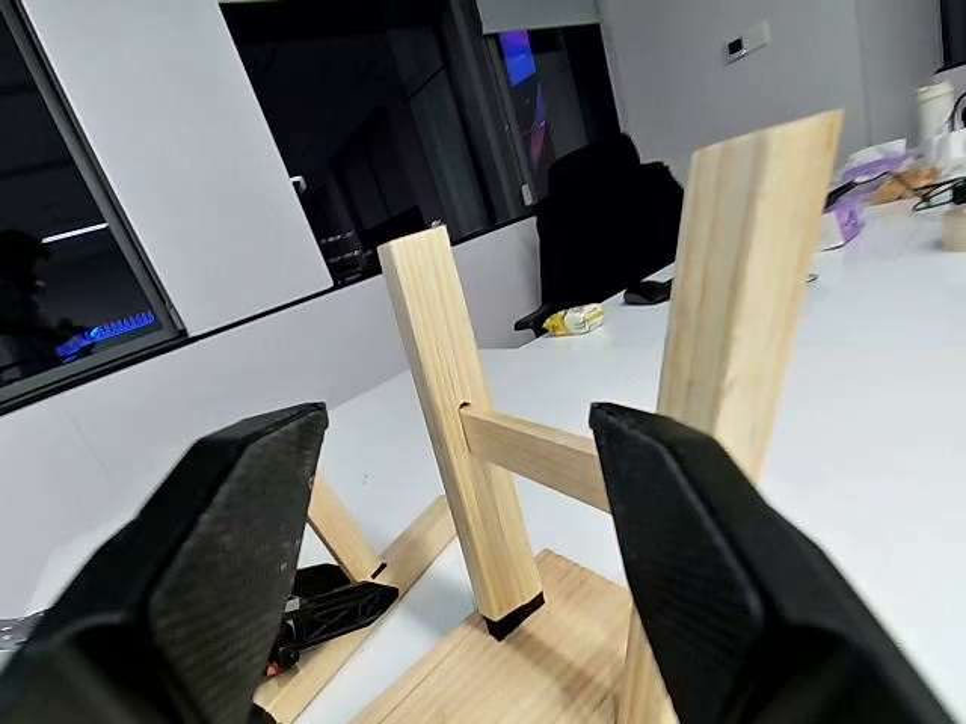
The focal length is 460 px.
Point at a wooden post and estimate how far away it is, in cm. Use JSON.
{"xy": [759, 184], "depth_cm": 10.0}
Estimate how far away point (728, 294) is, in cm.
11.1
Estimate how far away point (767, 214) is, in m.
0.103
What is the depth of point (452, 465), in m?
0.247
